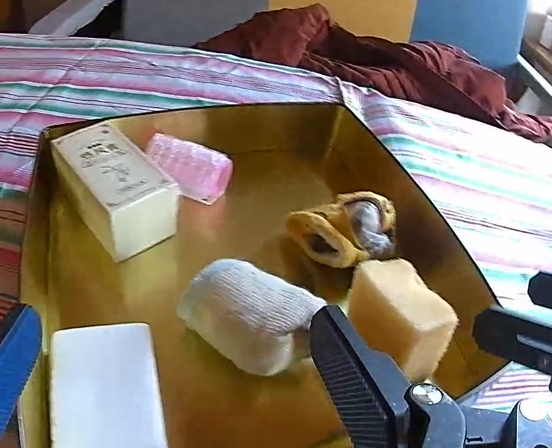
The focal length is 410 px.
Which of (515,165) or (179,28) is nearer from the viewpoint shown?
(515,165)

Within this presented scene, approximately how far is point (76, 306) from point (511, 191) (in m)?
0.474

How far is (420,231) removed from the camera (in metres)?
0.302

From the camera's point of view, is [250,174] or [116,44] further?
[116,44]

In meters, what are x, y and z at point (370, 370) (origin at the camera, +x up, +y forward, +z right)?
(-0.034, 0.091, 0.024)

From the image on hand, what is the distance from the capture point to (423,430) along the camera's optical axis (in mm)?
73

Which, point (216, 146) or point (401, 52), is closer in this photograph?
point (216, 146)

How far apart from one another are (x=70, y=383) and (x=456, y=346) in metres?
0.251

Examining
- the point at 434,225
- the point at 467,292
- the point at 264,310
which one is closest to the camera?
the point at 264,310

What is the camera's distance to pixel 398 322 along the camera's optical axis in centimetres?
19.0

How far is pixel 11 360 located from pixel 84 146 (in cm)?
21.8

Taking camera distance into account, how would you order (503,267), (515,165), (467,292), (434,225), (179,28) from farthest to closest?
(179,28)
(515,165)
(503,267)
(434,225)
(467,292)

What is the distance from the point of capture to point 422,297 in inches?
7.93

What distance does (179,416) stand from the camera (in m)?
0.201

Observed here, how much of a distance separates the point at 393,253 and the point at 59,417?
9.42 inches

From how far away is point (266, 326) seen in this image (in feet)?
0.654

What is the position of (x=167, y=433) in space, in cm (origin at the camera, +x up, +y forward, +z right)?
(-11.3, 19.3, -5.2)

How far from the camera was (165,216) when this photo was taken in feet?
0.887

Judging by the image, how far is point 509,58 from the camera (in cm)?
96.9

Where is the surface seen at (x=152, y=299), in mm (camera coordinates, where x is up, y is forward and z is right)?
(-49, 250, -78)

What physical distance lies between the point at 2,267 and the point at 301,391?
216mm

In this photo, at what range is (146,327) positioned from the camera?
21.3cm
